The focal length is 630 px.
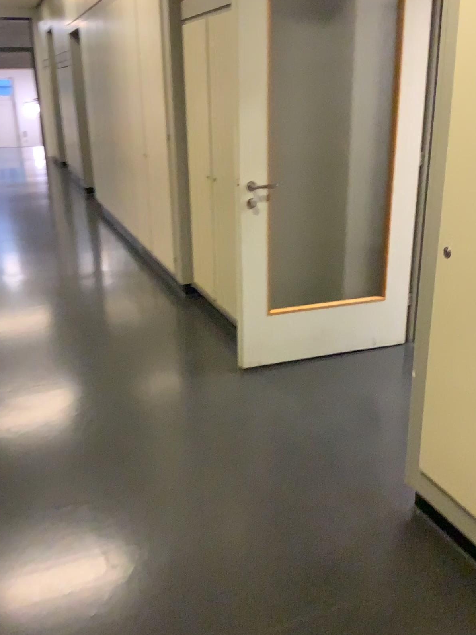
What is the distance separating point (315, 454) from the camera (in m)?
2.64

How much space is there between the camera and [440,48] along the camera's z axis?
5.87ft

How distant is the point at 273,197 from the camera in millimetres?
3511

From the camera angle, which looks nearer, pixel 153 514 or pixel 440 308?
pixel 440 308

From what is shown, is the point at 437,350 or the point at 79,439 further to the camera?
the point at 79,439

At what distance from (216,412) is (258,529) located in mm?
853

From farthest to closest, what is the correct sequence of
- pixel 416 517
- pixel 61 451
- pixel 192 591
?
pixel 61 451, pixel 416 517, pixel 192 591

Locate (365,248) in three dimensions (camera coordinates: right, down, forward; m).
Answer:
(0.71, -0.38, 3.49)

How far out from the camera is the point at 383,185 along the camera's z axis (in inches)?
133

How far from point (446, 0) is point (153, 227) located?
336 centimetres

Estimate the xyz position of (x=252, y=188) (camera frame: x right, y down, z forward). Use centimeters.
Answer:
(7, -63, 308)

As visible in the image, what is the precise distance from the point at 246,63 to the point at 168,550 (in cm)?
210

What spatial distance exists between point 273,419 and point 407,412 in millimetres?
735

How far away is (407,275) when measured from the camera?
3.53 metres

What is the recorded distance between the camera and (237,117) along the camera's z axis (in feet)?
9.81

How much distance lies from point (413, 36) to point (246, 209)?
1205mm

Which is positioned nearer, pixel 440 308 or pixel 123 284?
pixel 440 308

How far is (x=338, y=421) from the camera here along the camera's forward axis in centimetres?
290

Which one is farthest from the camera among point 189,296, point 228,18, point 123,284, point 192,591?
point 123,284

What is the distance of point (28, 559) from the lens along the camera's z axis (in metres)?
2.09

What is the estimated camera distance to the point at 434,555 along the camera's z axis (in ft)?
6.80

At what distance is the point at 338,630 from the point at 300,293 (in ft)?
7.19

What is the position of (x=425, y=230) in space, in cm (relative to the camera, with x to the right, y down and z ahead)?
(59, -27, 197)
